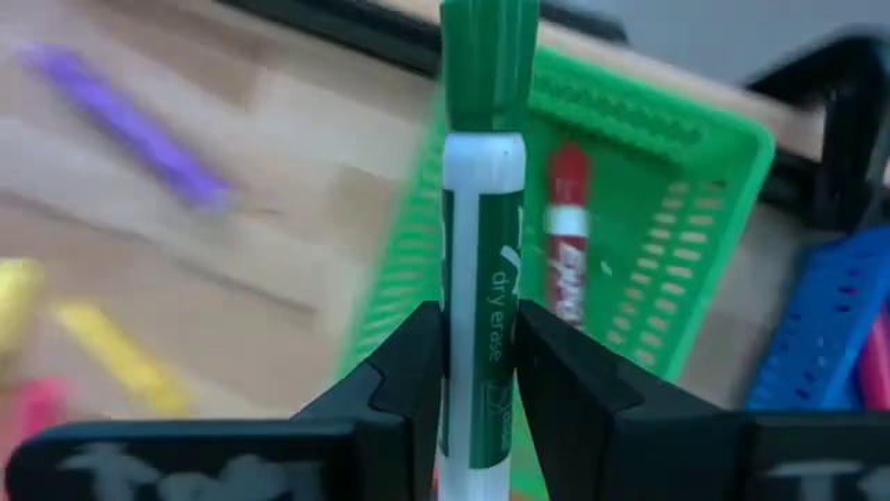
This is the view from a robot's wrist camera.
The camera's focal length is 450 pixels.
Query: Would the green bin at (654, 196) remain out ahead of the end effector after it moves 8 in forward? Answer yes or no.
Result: no
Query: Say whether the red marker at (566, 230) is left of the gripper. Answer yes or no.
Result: no
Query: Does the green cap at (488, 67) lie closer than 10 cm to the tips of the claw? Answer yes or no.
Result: yes
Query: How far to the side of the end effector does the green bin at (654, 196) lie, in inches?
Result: Maybe 3.3 in right.
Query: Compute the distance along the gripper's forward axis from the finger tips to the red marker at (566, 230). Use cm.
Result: Roughly 8.8 cm ahead of the tips.
